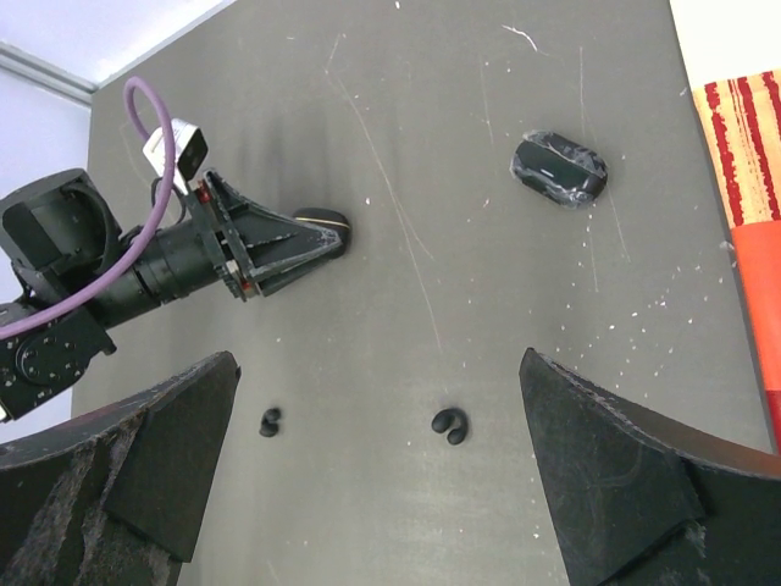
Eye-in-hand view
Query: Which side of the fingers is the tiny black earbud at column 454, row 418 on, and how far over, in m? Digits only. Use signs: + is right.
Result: 0.052
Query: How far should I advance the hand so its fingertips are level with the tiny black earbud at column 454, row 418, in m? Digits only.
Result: 0.080
